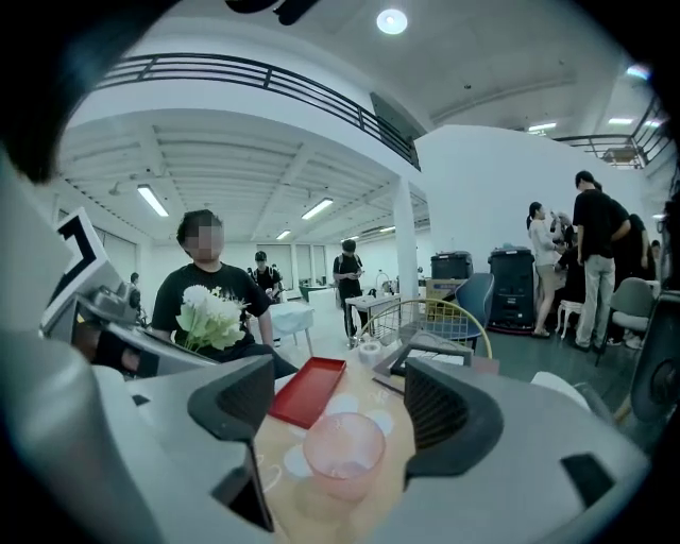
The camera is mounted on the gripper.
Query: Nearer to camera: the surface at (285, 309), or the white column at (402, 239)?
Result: The surface at (285, 309).
